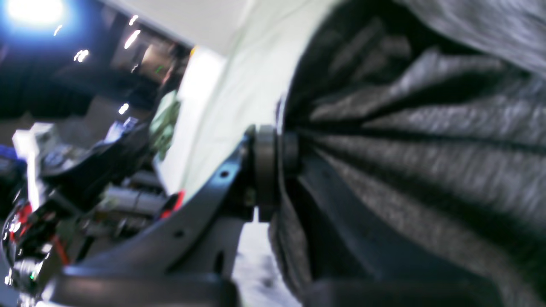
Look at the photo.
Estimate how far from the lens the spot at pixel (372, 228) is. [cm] 6.0 centimetres
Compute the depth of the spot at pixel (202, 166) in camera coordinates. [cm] 50.9 centimetres
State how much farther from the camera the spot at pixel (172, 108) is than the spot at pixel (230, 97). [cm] 60.4 centimetres
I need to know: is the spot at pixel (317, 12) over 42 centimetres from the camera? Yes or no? no
